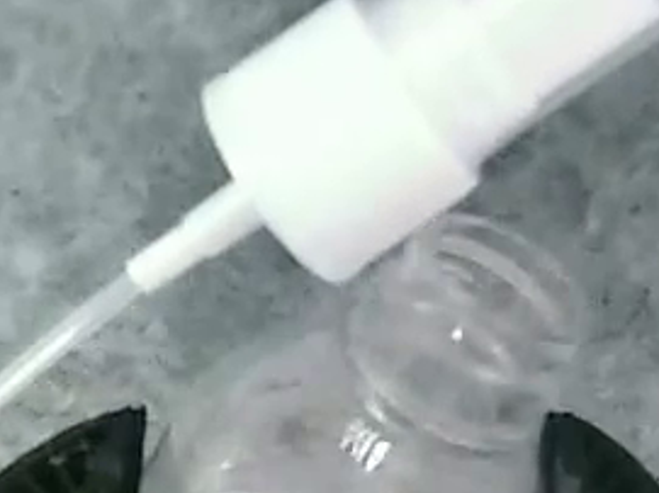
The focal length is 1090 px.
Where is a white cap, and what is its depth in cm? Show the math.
Location: (356, 127)
Opposite edges: (334, 1), (466, 193)
Apparent size = √((466 − 334)² + (193 − 1)²) = 233 px
Actual size ≈ 2.2 cm
Depth = focal length × actual size / apparent size = 1090 × 2.2 / 233 = 10.3 cm
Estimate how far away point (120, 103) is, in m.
0.119
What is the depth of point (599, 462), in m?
0.120
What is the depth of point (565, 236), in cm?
12.7
